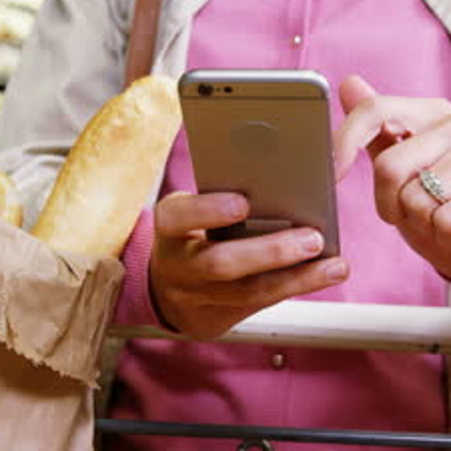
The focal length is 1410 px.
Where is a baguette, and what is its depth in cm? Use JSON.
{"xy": [111, 171], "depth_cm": 75.5}
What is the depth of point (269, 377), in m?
0.804
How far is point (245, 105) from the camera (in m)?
0.652
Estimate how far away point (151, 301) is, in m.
0.745
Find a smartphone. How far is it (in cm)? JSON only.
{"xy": [263, 147], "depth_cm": 66.2}
